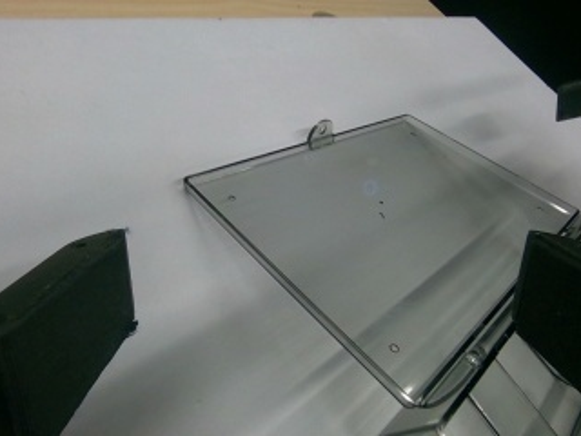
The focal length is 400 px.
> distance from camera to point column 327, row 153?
22.7 centimeters
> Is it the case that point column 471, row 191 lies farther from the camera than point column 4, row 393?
Yes
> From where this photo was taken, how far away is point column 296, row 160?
21.3 centimeters
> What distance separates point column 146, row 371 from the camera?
12.7 centimeters
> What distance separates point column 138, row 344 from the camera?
13.1 centimeters
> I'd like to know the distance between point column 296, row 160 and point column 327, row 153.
2.3 centimeters
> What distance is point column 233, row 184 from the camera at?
18.6 centimeters
